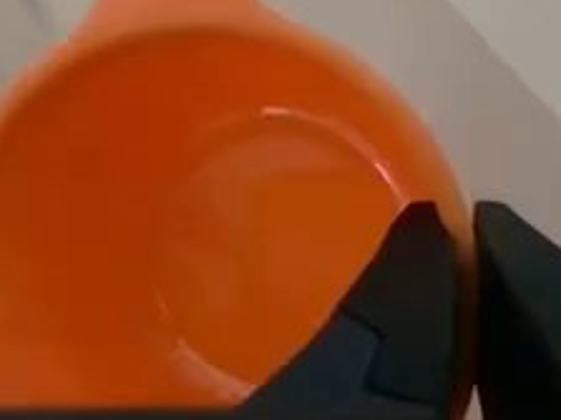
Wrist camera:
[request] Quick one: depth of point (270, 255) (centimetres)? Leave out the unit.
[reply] 12.8
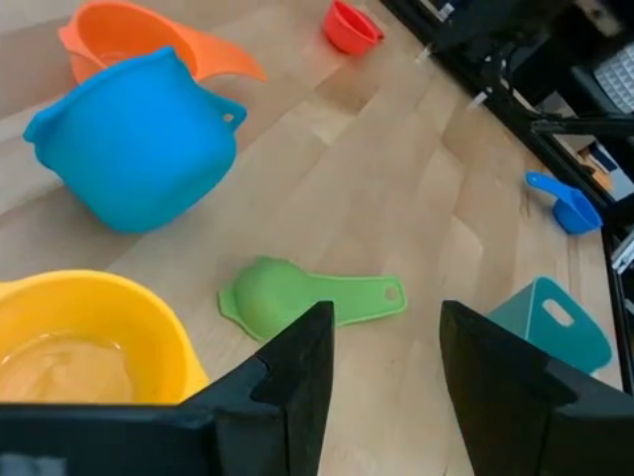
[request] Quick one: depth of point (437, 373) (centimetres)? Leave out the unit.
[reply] 32.7
